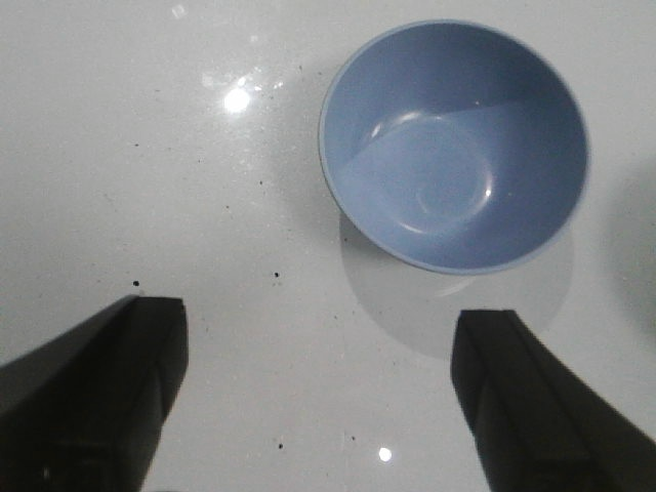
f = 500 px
Query: camera to pixel <481, 428> longer than camera to pixel <397, 465>?
Result: No
Query: Pixel <314, 433> vs pixel <126, 48>, which is nearer the lens?
Result: Pixel <314, 433>
Query: What's the depth of pixel <555, 448> in this frame? Roughly is fine.
Result: 7 centimeters
Query: How far off is pixel <319, 45> from whoever took this picture? Roughly is fine.
Result: 33 centimeters
Query: Please report the distance between the lens and pixel <408, 203>. Roughly is fine.
Result: 30 centimeters
